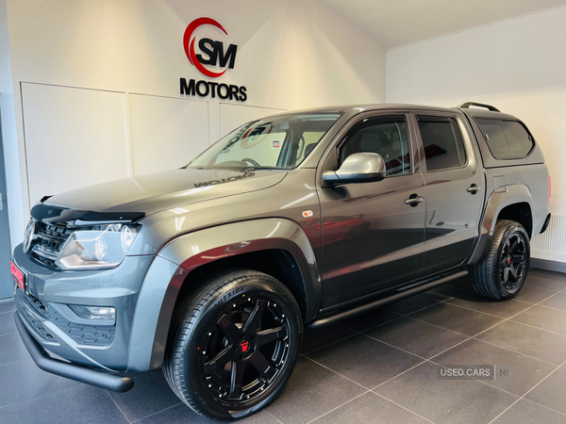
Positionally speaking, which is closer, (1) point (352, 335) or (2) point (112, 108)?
(1) point (352, 335)

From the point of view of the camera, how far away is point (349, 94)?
261 inches

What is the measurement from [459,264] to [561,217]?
8.58 ft

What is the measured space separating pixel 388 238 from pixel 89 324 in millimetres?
1723

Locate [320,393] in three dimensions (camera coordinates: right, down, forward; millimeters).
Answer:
(209, 1021, 2314)

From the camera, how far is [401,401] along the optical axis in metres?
2.21

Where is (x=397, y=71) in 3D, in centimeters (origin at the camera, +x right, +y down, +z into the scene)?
(189, -232, 679)

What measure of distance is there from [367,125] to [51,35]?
3228 mm

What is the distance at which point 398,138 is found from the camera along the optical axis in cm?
280

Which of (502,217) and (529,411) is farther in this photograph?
(502,217)

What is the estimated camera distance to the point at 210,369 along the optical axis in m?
1.91

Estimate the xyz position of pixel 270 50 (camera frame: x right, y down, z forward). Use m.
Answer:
(-0.17, -2.21, 5.64)

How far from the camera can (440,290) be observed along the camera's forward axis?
4195 millimetres

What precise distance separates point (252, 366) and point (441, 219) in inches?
66.6

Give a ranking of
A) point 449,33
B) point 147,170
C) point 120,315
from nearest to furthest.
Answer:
1. point 120,315
2. point 147,170
3. point 449,33

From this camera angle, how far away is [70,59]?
13.3 ft

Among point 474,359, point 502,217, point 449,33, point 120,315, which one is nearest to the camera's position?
point 120,315

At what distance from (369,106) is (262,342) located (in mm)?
1621

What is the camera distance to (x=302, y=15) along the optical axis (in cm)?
591

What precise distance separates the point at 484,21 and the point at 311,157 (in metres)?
4.61

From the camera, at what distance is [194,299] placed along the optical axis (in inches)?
73.1

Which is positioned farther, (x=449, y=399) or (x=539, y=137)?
(x=539, y=137)

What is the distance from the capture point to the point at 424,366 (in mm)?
2604
